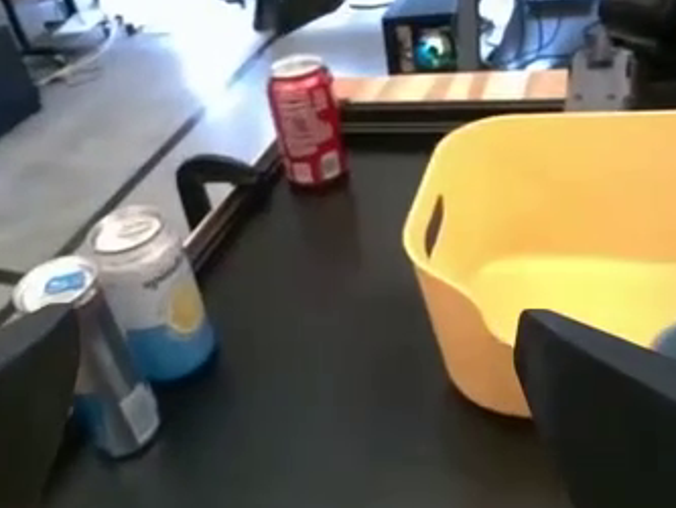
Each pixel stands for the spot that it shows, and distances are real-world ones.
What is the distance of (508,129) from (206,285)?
27.9 cm

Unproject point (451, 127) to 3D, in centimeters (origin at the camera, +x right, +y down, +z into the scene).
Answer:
(11.9, -13.8, 73.0)

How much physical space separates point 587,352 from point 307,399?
376 mm

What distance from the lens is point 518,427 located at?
0.418 m

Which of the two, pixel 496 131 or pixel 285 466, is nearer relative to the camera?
pixel 285 466

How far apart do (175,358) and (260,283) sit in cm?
12.3

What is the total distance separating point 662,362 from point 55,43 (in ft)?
15.246

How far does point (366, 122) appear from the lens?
772 millimetres

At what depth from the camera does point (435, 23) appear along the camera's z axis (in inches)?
85.16

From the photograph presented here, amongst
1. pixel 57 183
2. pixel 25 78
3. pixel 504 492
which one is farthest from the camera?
pixel 25 78

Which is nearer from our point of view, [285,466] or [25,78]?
[285,466]

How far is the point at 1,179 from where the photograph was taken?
9.329ft

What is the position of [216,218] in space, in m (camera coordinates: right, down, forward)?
(-0.122, -0.035, 0.643)

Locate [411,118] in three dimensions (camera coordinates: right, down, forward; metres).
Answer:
(0.080, -0.154, 0.761)

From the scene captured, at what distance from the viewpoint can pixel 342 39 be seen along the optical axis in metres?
3.488

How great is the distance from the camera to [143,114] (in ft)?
10.395

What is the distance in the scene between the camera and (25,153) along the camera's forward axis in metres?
3.027

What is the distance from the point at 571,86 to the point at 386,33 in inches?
64.48

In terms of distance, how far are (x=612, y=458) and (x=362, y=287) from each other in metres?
0.452

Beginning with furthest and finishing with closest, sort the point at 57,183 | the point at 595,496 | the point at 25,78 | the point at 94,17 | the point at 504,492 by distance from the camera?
the point at 94,17, the point at 25,78, the point at 57,183, the point at 504,492, the point at 595,496

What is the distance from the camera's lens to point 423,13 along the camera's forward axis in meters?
2.172

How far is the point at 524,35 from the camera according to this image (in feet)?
9.269

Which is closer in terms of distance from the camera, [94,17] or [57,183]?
[57,183]
